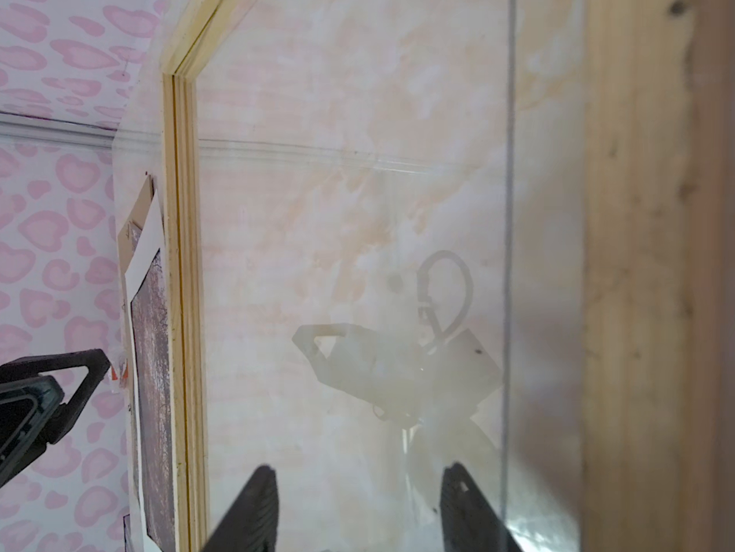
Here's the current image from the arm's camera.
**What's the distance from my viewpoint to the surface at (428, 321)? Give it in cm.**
12.3 cm

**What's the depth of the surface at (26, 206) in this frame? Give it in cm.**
70.9 cm

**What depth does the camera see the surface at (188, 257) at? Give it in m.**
0.308 m

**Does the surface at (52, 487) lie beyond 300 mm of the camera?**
yes

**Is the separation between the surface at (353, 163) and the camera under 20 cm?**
yes

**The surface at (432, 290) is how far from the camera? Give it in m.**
0.121 m

